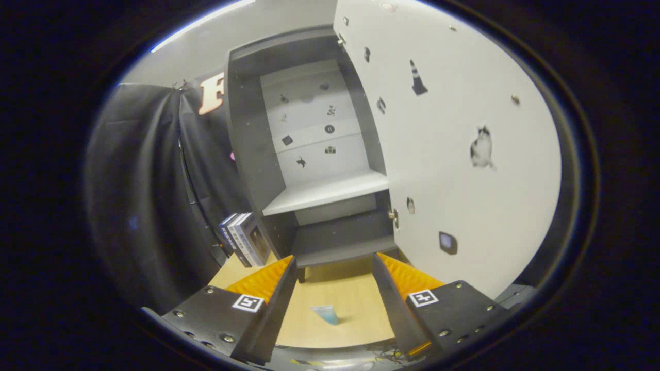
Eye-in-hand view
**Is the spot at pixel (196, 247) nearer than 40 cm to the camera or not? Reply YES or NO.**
NO

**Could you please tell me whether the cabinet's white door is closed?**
No, the cabinet's white door is open.

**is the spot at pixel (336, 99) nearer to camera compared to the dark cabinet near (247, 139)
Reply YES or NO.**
NO

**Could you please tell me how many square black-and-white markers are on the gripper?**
There are two square black-and-white markers on the gripper.

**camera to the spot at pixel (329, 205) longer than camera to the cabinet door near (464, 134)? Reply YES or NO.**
YES

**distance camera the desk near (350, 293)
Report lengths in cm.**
~41.4 cm

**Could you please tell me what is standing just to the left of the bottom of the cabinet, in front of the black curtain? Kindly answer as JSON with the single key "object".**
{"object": "books"}

